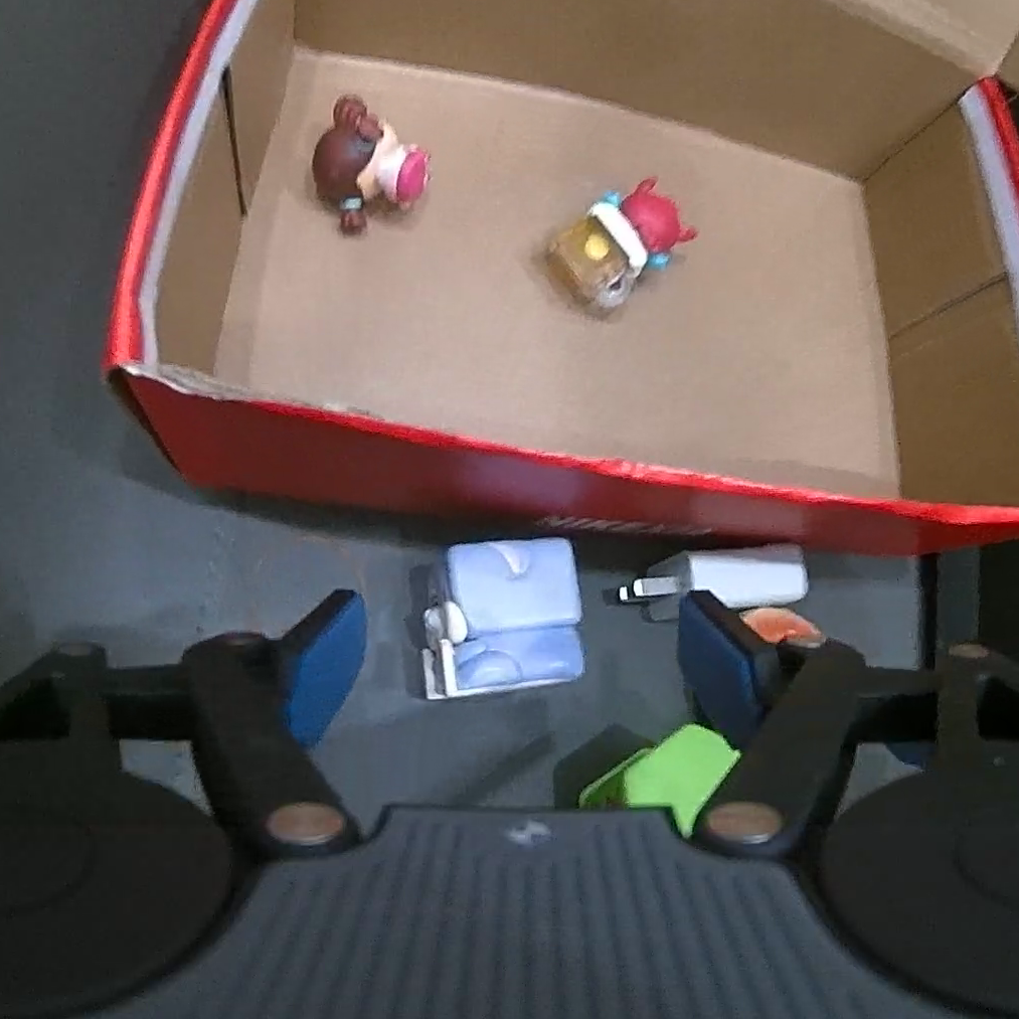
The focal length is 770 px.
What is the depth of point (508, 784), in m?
0.237
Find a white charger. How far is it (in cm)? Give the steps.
Location: (766, 574)
Edges: (617, 594), (805, 569)
Span in pixels = sqrt((805 - 617)^2 + (594 - 569)^2) = 190 px
Actual span: about 6.8 cm
Depth = focal length * actual span / span in pixels = 770 * 6.8 / 190 = 27.6 cm
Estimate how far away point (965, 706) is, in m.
0.076
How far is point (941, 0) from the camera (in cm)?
24.4
